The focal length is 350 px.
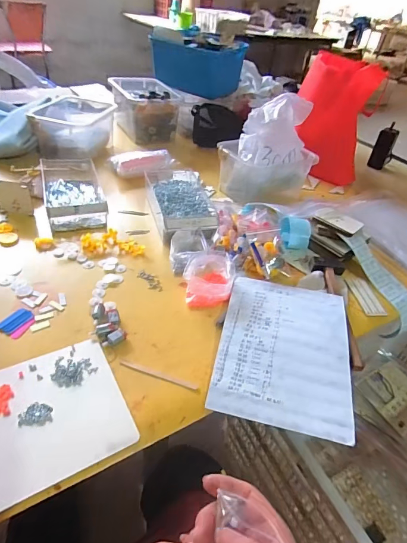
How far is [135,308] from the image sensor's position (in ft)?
2.001

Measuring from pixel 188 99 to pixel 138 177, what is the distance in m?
0.482

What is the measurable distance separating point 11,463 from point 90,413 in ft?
0.317

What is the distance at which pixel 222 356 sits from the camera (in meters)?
0.543

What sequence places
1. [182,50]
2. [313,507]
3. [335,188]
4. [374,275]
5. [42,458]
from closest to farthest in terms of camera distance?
1. [42,458]
2. [313,507]
3. [374,275]
4. [335,188]
5. [182,50]

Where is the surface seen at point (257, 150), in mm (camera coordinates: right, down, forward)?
(137, -308, 892)

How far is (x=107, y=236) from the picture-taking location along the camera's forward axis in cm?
74.8

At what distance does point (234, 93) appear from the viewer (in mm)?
1335

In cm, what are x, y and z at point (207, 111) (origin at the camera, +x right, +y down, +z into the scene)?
(1.5, -55.1, 120.7)

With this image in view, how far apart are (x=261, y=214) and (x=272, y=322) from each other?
0.939 feet

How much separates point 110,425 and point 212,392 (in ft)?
0.469

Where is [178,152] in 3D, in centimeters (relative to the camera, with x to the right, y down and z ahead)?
(-8.9, -42.7, 126.3)

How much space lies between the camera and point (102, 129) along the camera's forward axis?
1037 mm

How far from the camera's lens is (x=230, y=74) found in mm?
1266

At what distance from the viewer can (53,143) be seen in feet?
3.306

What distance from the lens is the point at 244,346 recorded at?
0.559 m

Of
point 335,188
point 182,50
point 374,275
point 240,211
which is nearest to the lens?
point 374,275

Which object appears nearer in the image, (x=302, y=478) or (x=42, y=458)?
(x=42, y=458)

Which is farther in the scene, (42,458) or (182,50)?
(182,50)

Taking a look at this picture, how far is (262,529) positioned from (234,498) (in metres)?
0.035

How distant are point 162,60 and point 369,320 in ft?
3.827

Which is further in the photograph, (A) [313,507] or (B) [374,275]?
(B) [374,275]

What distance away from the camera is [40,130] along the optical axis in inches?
37.94
